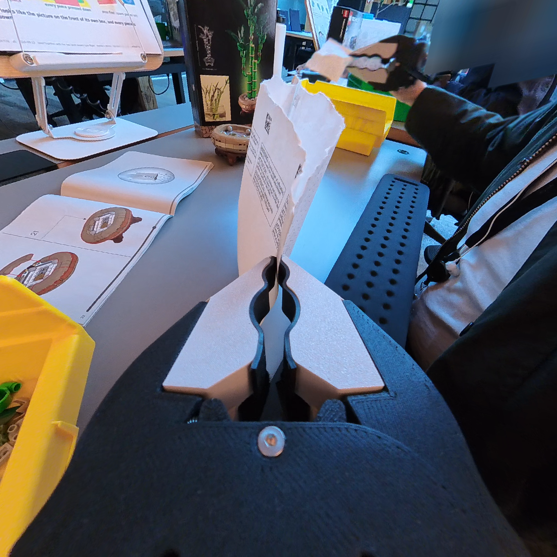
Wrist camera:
The camera is separated from the spot at pixel (529, 273) by 19.6 cm.
In the depth comparison of the grey table at (186, 256) and the scrap at (327, 60), the closer one is the grey table.
The estimated depth of the white paper bag at (271, 168) from the camera is 13.8 cm.
The range from the camera to the small built pot at (230, 140) is 45.5 cm.
The spot at pixel (343, 153) is at a depth of 61.9 cm.
The vector from the grey table at (186, 256) to the white paper bag at (271, 168) has a length of 20.2 cm.
Given the open instruction booklet at (90, 235) and the bin at (361, 120), the farther one from the lens is the bin.
The distance from the camera to the black perforated panel at (383, 250) comes out to 32.1 cm.
